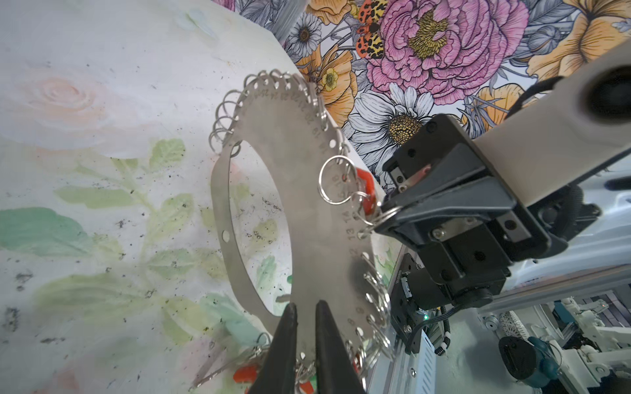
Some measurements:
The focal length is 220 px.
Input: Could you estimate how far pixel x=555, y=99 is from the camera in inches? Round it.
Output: 4
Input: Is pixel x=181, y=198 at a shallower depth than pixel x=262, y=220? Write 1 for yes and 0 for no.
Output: 1
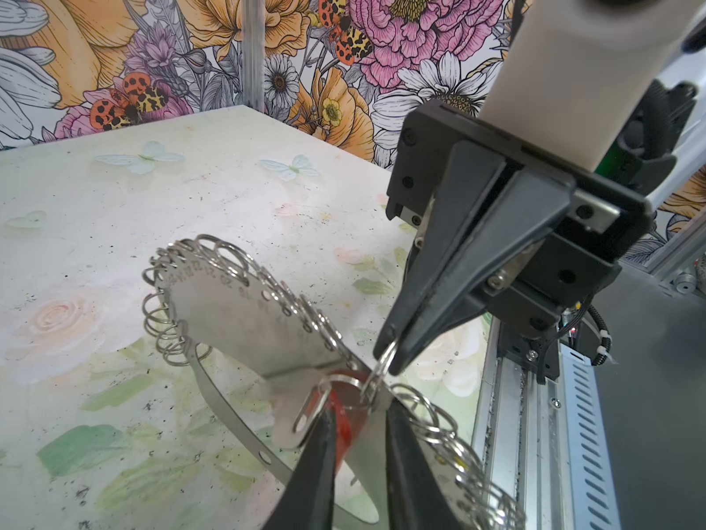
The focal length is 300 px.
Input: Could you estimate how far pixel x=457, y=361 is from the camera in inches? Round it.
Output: 13
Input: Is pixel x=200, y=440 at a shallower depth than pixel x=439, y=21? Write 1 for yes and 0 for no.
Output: 1
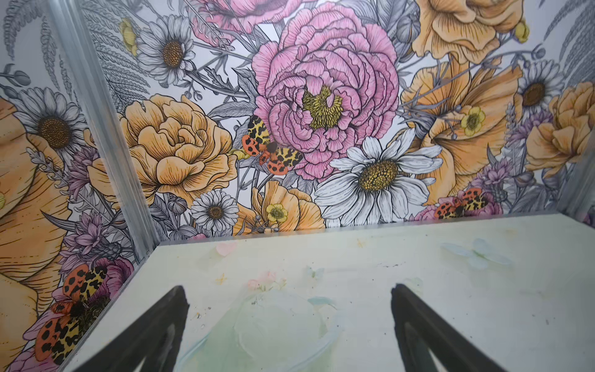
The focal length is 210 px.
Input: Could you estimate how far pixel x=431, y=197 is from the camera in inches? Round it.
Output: 23
